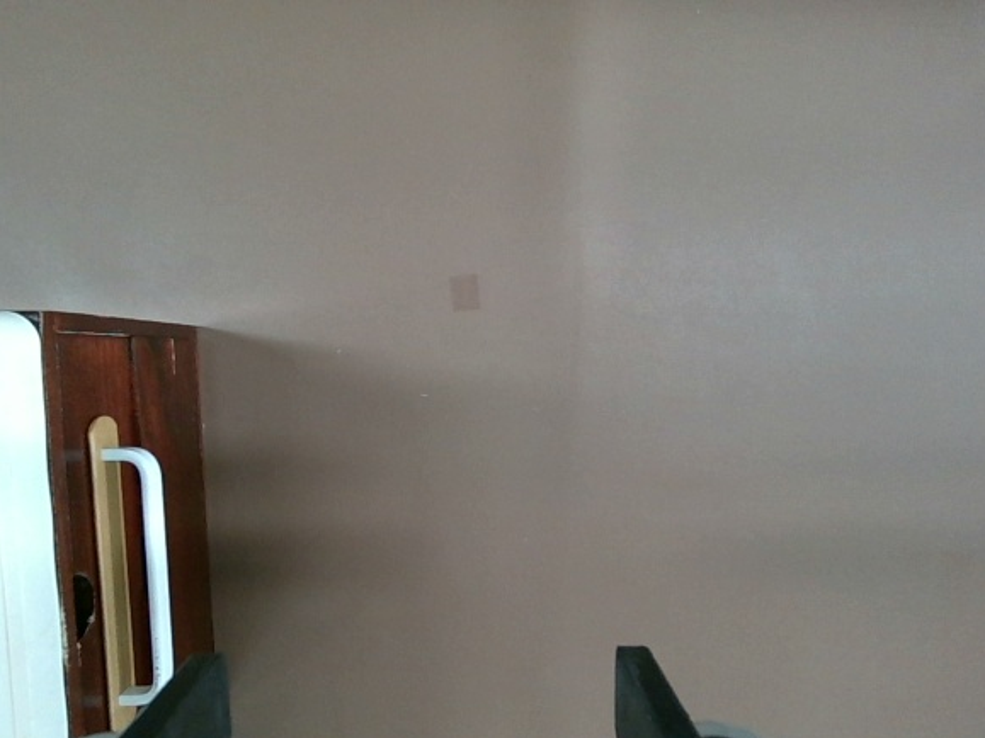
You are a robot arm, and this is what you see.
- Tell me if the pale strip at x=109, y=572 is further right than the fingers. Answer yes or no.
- No.
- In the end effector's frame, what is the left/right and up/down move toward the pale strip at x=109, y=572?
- 0.212 meters left; 0.086 meters down.
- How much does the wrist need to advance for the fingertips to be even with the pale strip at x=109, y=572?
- 0.242 meters.
